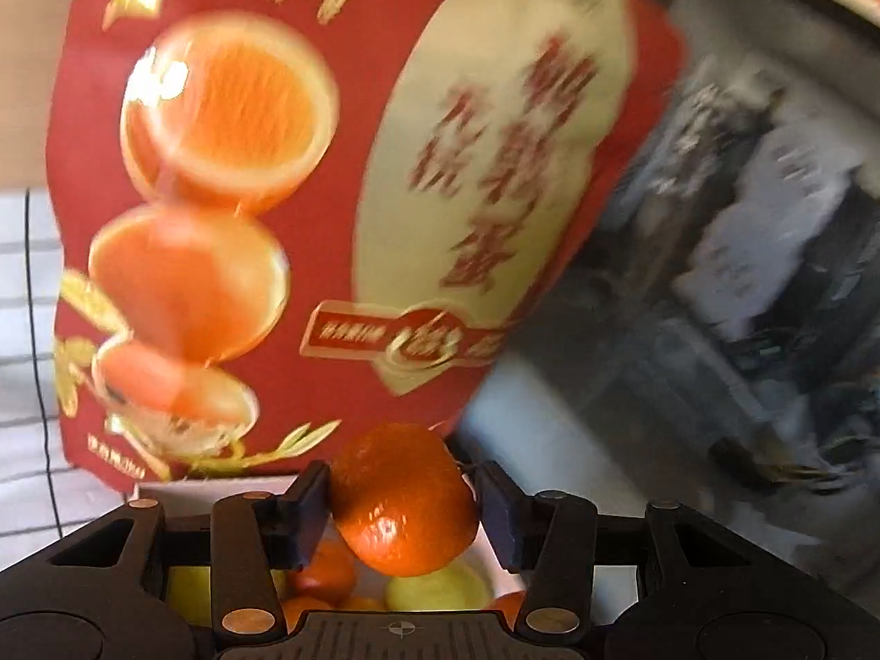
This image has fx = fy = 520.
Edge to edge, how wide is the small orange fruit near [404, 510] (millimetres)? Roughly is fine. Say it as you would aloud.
Thirty-six millimetres.
